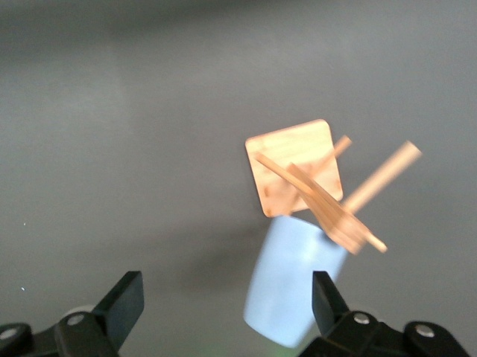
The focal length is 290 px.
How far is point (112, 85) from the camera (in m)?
0.55
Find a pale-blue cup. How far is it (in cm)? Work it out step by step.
Location: (297, 248)
Edges: (265, 336), (315, 225)
Apparent span = √((315 - 265)² + (336 - 225)²) = 122 px
Physical span ≈ 11.7 cm
Depth = focal length × physical span / apparent span = 290 × 11.7 / 122 = 27.8 cm
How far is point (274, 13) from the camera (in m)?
0.52
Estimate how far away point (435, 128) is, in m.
0.55
